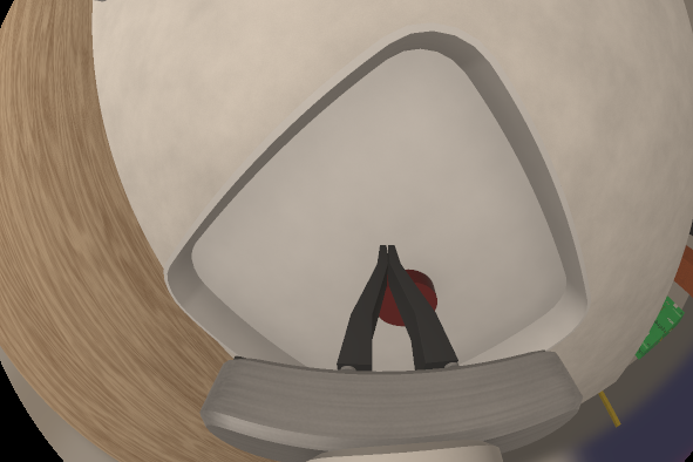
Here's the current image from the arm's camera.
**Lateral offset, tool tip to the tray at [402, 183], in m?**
right by 0.011 meters

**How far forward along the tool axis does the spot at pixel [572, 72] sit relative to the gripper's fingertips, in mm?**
16 millimeters

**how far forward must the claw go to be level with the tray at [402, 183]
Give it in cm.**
1.8 centimeters

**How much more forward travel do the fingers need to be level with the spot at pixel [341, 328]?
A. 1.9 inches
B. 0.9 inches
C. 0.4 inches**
B

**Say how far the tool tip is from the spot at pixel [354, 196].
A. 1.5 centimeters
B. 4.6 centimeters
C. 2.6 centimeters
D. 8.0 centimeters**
B

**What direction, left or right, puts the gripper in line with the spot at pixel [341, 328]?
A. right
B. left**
B

